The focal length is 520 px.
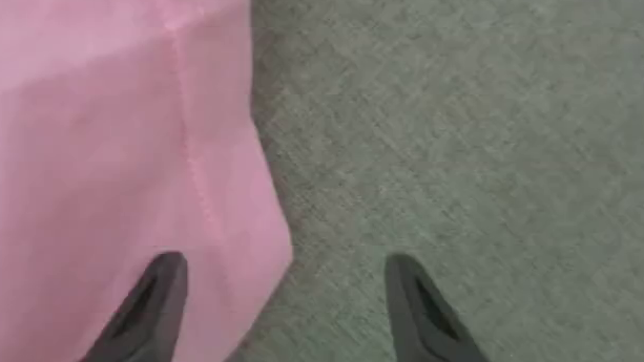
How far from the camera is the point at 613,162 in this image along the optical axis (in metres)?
0.158

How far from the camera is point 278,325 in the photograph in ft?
0.424

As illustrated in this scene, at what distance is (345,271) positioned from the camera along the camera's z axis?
0.439 ft

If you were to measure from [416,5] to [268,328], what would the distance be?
0.307 ft

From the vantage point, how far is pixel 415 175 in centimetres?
14.0

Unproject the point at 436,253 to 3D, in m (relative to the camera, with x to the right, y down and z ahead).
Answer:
(0.030, 0.019, 0.141)

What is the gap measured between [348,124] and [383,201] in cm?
2.2

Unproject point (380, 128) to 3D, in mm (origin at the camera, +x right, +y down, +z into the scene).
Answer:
(15, -14, 138)

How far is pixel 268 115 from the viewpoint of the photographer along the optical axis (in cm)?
13.0

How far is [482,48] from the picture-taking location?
0.148m

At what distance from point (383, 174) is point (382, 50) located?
33 mm

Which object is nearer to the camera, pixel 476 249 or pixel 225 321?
pixel 225 321

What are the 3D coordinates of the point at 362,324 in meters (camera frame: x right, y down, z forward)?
(0.010, 0.037, 0.135)

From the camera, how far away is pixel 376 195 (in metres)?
0.137

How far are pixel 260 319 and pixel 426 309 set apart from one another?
5.1 centimetres

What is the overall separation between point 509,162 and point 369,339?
6.2 cm

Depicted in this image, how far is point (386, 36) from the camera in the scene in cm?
14.0

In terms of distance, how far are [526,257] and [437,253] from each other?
0.089ft

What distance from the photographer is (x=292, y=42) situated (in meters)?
0.132
